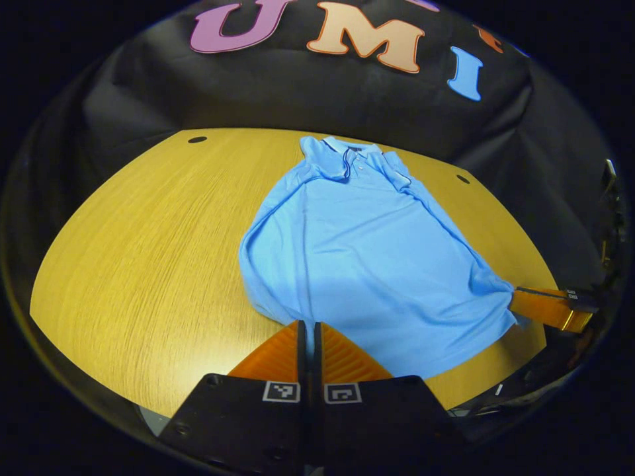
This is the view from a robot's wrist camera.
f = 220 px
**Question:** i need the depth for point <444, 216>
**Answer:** 32.8 centimeters.

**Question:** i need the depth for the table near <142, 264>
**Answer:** 18.7 centimeters.

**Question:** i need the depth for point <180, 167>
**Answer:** 35.1 centimeters.

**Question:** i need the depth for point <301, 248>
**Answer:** 24.1 centimeters.

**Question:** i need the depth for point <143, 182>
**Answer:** 30.2 centimeters.

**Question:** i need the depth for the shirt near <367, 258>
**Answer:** 24.6 centimeters.

